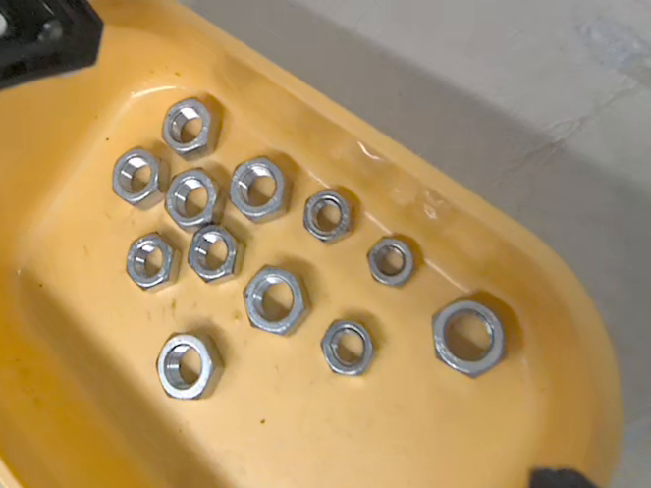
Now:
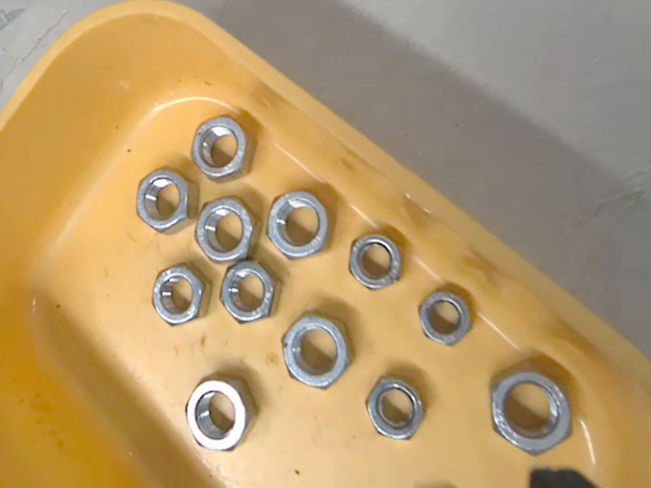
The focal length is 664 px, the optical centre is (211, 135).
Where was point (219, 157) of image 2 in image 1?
[187, 135]
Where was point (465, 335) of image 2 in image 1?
[411, 277]
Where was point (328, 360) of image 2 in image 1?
[286, 310]
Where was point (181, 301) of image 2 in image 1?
[152, 267]
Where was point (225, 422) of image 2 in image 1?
[192, 375]
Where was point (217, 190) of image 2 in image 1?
[185, 165]
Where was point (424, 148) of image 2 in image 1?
[370, 117]
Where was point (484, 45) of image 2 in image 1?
[420, 25]
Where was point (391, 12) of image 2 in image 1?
[338, 3]
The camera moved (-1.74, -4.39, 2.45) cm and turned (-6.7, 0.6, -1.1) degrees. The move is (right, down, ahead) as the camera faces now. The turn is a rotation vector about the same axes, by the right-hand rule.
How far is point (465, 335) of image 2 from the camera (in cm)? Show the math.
Match in image 1: (411, 277)
Lens distortion: small, but non-square pixels can throw off triangulation
Depth by eye ≈ 23.8 cm
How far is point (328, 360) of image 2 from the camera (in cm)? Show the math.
Match in image 1: (286, 310)
Lens distortion: small, but non-square pixels can throw off triangulation
Depth by eye ≈ 25.3 cm
